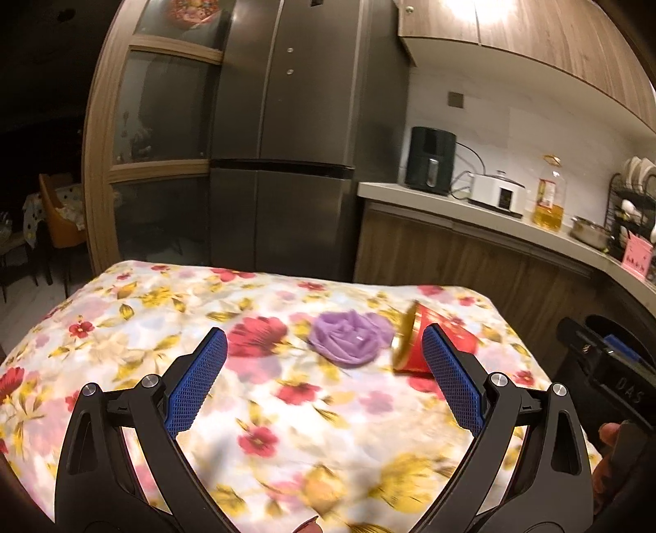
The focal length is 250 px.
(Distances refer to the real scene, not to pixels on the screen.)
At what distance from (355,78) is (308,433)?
838mm

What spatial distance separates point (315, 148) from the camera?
0.74 meters

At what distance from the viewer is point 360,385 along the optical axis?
0.725 feet

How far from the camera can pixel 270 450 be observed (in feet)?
0.47

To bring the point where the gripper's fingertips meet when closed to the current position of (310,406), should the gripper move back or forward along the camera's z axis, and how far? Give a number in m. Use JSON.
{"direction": "forward", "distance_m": 0.060}

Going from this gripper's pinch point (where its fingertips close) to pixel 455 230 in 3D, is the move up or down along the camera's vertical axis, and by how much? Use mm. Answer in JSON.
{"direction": "up", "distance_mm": 135}

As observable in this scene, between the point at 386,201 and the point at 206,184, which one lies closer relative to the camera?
the point at 386,201

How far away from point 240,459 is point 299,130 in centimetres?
84.8

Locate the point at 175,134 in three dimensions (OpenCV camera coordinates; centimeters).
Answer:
(-70.3, -59.5, 91.1)

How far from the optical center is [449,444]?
15.1 cm

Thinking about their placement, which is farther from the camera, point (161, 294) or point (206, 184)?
point (206, 184)

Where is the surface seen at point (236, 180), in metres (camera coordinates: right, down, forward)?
(-0.366, -0.336, 0.954)

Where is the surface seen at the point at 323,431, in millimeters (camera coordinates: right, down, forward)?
(-2, 137, 167)

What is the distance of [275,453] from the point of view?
0.14 meters

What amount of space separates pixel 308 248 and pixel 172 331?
0.64 metres

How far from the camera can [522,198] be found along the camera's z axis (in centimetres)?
77.8

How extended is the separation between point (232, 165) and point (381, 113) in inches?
25.78

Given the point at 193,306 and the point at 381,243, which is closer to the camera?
the point at 193,306

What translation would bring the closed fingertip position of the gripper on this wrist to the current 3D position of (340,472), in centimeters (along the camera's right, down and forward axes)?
(1.1, 11.8, 0.2)

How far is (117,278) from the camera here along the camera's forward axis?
12.85 inches

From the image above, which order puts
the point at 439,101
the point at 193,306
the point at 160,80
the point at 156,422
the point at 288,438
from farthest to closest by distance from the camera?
1. the point at 439,101
2. the point at 160,80
3. the point at 193,306
4. the point at 288,438
5. the point at 156,422

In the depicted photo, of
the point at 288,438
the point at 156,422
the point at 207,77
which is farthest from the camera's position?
the point at 207,77

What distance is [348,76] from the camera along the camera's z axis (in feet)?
2.02

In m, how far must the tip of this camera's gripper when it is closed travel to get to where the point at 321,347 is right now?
0.14

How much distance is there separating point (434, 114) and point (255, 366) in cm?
140.0

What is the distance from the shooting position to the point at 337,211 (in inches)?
30.45

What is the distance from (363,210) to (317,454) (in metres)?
0.82
